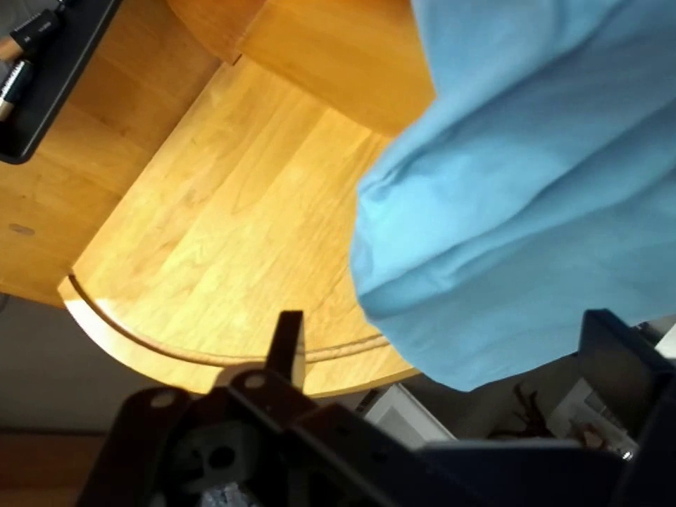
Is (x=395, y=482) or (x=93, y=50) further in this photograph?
(x=93, y=50)

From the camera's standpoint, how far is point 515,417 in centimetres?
410.0

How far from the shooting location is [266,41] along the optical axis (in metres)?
0.447

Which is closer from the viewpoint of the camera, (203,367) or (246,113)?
(203,367)

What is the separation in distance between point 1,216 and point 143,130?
0.137 metres

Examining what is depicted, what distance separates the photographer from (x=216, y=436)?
0.366ft

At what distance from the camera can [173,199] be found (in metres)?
0.453

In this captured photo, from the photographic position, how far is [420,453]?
83 millimetres

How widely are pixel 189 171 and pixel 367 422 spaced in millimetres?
401

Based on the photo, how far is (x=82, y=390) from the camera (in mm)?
1539

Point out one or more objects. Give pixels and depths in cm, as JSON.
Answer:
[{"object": "black tray", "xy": [48, 120], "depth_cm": 38.0}, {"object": "curved side panel", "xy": [234, 218], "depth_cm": 40.6}]

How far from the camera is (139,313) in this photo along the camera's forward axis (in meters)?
0.427

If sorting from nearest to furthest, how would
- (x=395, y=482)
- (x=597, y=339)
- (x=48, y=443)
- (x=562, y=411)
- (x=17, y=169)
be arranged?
(x=395, y=482)
(x=597, y=339)
(x=17, y=169)
(x=48, y=443)
(x=562, y=411)

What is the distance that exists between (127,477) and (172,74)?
0.442 meters

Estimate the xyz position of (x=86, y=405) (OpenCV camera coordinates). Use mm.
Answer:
(-760, 459, 1578)

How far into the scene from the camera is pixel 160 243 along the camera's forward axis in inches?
17.41

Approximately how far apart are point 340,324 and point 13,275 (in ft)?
1.083

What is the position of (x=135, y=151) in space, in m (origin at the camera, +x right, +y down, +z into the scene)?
(-0.186, -0.094, 0.480)
